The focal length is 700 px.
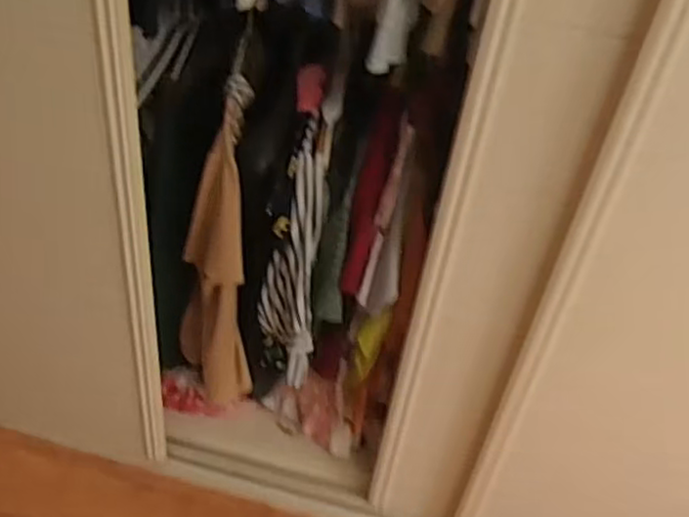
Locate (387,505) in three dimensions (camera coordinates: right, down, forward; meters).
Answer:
(0.094, 0.539, 1.527)

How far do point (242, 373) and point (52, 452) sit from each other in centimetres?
46.2

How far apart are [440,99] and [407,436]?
0.666 metres

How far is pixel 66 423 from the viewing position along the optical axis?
1845 mm

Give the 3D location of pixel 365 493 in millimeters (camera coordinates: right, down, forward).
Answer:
(46, 529, 1582)

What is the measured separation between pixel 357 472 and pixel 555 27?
110.3 cm

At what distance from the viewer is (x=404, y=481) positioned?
58.24 inches

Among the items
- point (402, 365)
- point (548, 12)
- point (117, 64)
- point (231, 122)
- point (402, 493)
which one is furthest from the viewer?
point (402, 493)

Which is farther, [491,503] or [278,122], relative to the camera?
[491,503]

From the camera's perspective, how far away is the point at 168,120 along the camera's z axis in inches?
47.80

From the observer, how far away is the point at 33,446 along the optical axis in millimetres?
1527

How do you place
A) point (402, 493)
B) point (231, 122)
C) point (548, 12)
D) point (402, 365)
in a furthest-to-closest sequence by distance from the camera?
point (402, 493) > point (402, 365) > point (231, 122) > point (548, 12)

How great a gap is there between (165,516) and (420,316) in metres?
0.774

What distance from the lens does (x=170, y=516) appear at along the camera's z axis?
1.535 metres

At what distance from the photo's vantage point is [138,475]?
1577 millimetres

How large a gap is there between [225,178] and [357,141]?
227 millimetres

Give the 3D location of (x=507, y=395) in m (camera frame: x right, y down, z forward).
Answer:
(0.292, 0.245, 1.255)

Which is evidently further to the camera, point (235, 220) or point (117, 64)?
point (235, 220)

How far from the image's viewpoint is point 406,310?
1.237 metres

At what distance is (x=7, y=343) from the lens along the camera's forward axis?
1698 millimetres

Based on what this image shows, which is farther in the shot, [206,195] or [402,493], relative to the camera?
[402,493]

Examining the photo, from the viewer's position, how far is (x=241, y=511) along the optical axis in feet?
5.151

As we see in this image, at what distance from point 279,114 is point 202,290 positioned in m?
0.400
